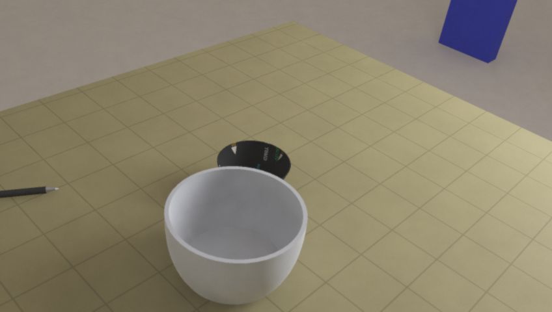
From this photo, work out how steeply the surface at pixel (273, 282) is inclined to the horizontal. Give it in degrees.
79 deg.

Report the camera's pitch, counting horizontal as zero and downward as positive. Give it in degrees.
36 deg.

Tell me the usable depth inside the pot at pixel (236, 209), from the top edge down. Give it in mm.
65 mm.

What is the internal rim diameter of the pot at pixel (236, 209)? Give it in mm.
118 mm.

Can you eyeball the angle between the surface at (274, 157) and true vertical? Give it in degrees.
27 deg.

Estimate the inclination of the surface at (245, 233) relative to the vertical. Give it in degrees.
90 deg.

